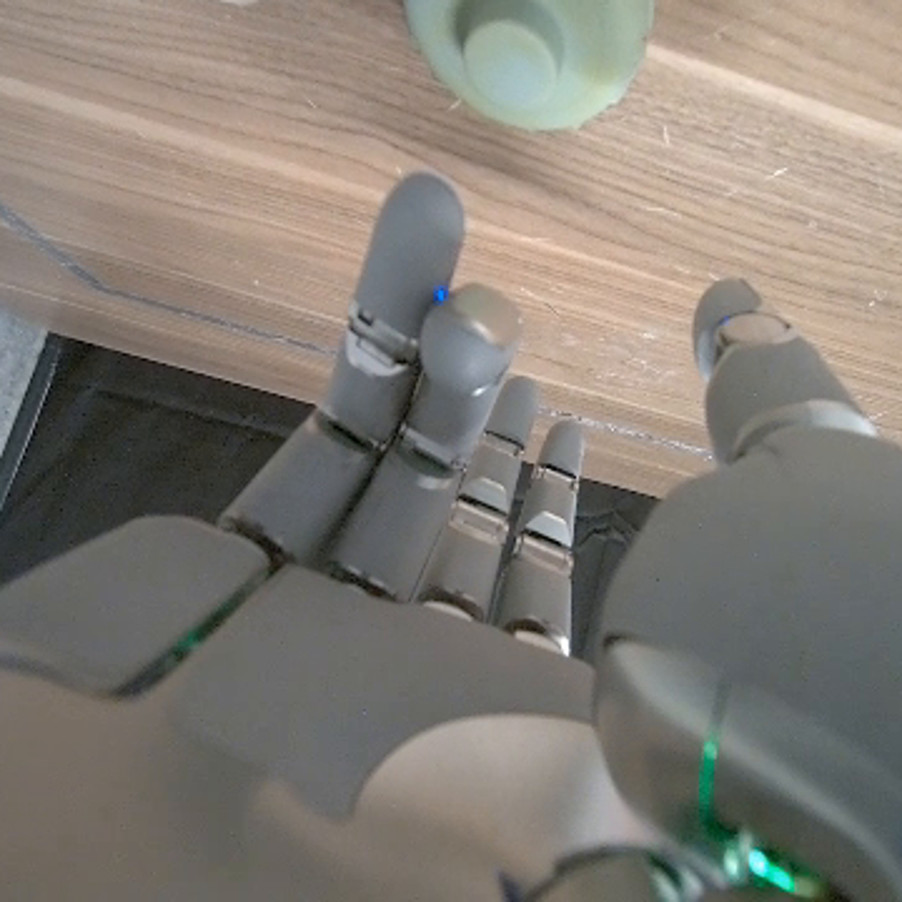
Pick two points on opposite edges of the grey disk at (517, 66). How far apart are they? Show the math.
Real size ≈ 5.5 cm
Edge pixels: (429, 66), (637, 66)
Apparent size = 637 − 429 = 208 px
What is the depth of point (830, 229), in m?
0.206
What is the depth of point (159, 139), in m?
0.257
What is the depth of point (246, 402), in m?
0.733
